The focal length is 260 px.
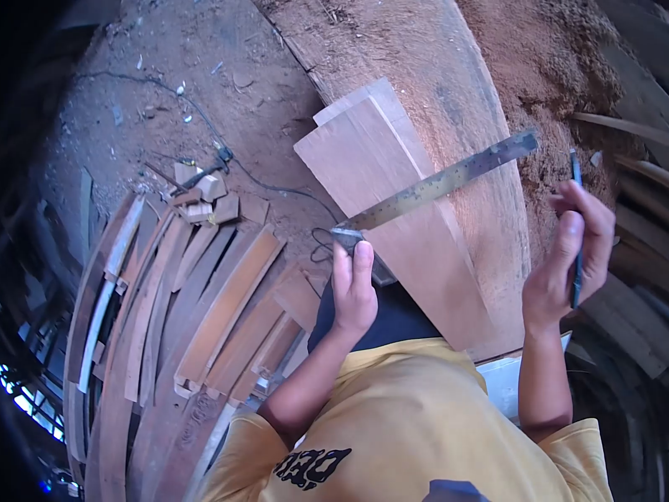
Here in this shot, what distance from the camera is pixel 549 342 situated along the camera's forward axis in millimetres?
195

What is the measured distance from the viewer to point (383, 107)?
0.233 meters

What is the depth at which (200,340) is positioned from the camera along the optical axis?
1.011 meters

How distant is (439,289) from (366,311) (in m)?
0.113

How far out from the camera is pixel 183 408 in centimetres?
90.7

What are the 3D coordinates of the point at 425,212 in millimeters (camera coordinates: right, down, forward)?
(98, -43, 267)

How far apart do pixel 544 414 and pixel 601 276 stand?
0.240 metres

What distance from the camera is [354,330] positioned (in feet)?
1.068

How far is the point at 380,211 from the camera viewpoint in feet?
0.898

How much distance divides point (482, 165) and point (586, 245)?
0.431ft

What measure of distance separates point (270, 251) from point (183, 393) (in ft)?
2.689

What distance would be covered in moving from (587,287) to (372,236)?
0.236 meters

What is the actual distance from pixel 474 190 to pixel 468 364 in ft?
1.212

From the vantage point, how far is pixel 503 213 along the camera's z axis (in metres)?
0.319

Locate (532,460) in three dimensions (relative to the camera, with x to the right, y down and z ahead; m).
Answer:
(0.188, 0.214, 0.133)

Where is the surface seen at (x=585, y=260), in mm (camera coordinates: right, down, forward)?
(206, 5, 138)

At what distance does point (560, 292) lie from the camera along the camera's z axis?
155mm

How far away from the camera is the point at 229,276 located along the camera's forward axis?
1143 millimetres
